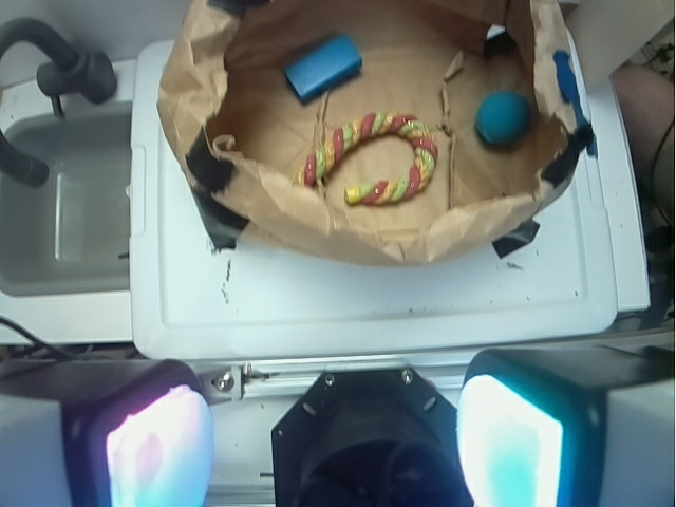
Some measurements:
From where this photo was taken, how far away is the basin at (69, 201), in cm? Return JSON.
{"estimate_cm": 36.2}

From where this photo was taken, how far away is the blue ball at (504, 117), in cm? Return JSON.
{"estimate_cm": 25.9}

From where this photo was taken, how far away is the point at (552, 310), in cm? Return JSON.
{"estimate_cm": 27.5}

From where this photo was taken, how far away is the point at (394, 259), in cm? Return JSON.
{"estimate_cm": 15.5}

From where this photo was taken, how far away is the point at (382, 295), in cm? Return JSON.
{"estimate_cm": 28.0}

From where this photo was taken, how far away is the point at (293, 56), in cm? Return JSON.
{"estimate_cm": 29.6}

